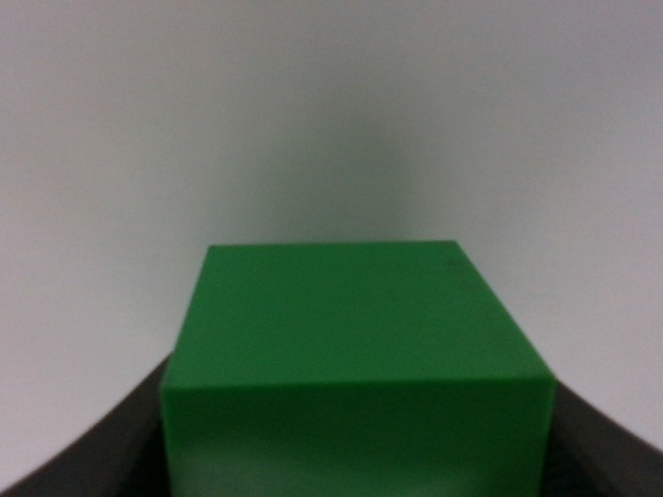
Question: From this vantage point, how far off is the green cube at x=352, y=332? A rough figure will do. Don't use digits.
Answer: Ten centimetres.

Question: Work out how far point x=522, y=349 is from the camera's viewpoint. A rough figure will do. Don't use digits.
Answer: Ten centimetres.

Question: Find the distance between point x=402, y=95 and the camera. A rough figure will do. Don't use digits.
Answer: Fifteen centimetres.

Question: please estimate depth for point x=232, y=414
A rough figure will do. Don't use digits.
Answer: Nine centimetres.

